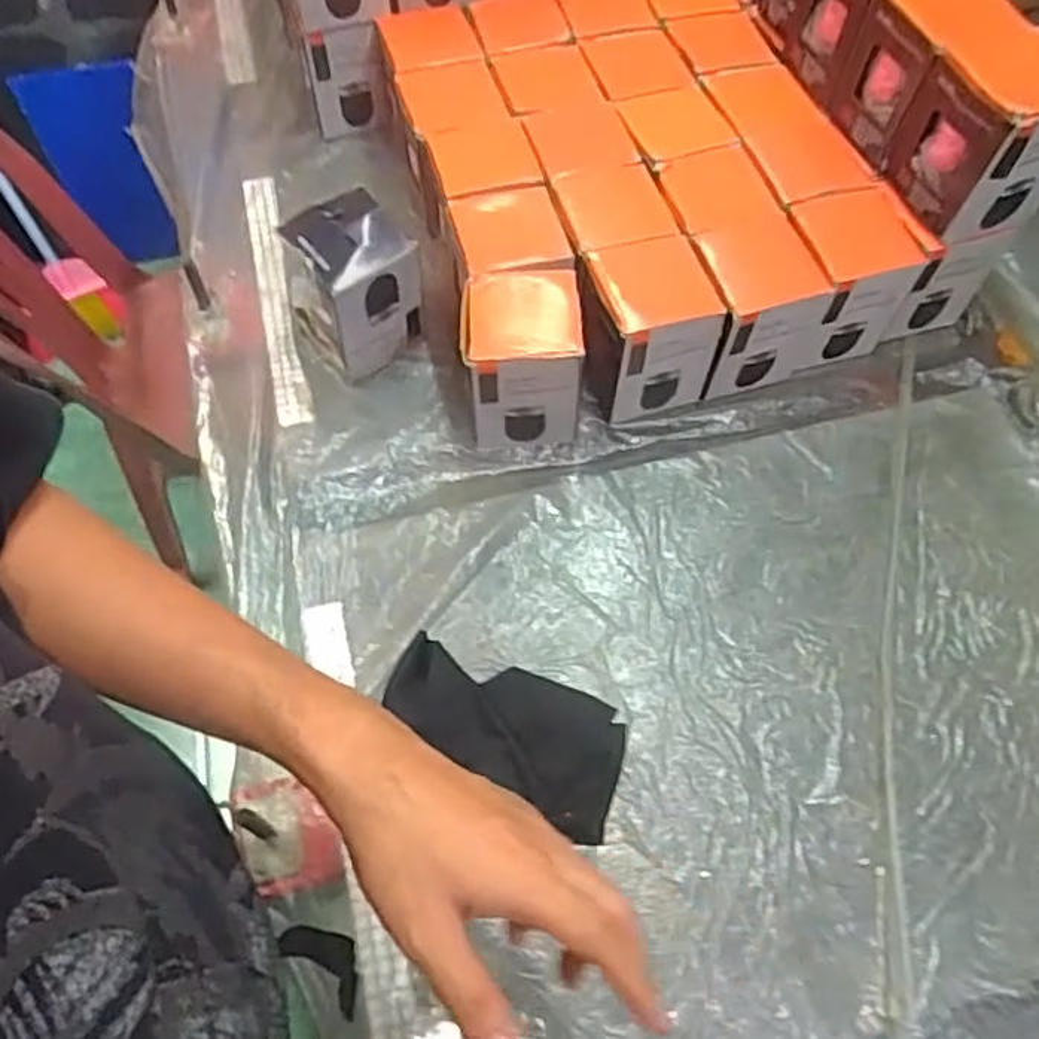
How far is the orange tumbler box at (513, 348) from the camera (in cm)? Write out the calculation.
Opposite edges: (522, 271), (522, 446)
Real size ≈ 14.9 cm
Size in pixels = 446 - 271 = 175 px
Focal length ≈ 870 px
Depth = focal length × real size / size in pixels = 870 × 14.9 / 175 = 74.1 cm
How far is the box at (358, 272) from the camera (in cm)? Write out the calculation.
Opposite edges: (301, 209), (403, 349)
Real size ≈ 15.4 cm
Size in pixels = √((403 - 301)² + (349 - 209)²) = 173 px
Depth = focal length × real size / size in pixels = 870 × 15.4 / 173 = 77.4 cm
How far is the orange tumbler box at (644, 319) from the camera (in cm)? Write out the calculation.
Opposite edges: (652, 239), (652, 415)
Real size ≈ 15.3 cm
Size in pixels = 415 - 239 = 176 px
Depth = focal length × real size / size in pixels = 870 × 15.3 / 176 = 75.6 cm
